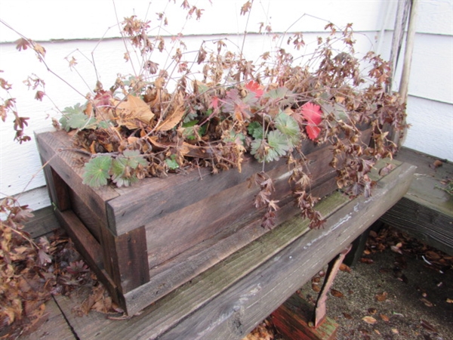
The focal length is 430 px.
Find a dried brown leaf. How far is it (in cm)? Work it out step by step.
Position in the image: (134, 112)
Opposite edges: (116, 111), (153, 114)
Apparent size = √((153 - 116)² + (114 - 111)²) = 37 px
True size ≈ 6.4 cm
Distance from the camera = focal length · true size / apparent size = 430 · 6.4 / 37 = 74.4 cm
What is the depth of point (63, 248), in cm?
88.6
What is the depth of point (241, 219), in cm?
90.1
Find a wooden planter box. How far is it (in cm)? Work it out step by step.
Position in the image: (165, 217)
Opposite edges: (66, 229), (335, 188)
Apparent size = √((335 - 66)² + (229 - 188)²) = 272 px
True size ≈ 48.3 cm
Distance from the camera = focal length · true size / apparent size = 430 · 48.3 / 272 = 76.4 cm
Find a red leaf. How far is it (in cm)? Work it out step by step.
Position in the image: (312, 119)
Opposite edges: (310, 103), (314, 139)
Apparent size = √((314 - 310)² + (139 - 103)²) = 36 px
True size ≈ 7.4 cm
Distance from the camera = focal length · true size / apparent size = 430 · 7.4 / 36 = 88.4 cm
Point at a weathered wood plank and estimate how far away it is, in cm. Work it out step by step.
Position in the image: (189, 190)
Opposite edges: (107, 212), (370, 133)
Apparent size = √((370 - 107)² + (212 - 133)²) = 275 px
True size ≈ 43.8 cm
Distance from the camera = focal length · true size / apparent size = 430 · 43.8 / 275 = 68.5 cm
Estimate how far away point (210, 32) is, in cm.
119.2
